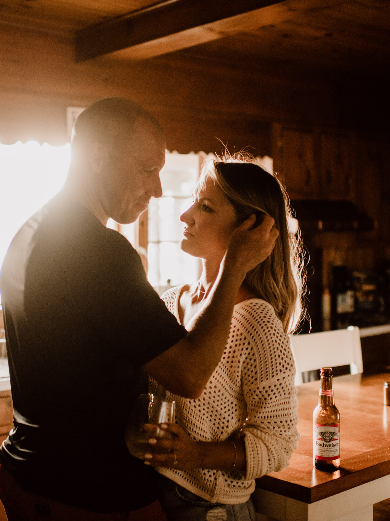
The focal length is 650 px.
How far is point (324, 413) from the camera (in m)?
1.475
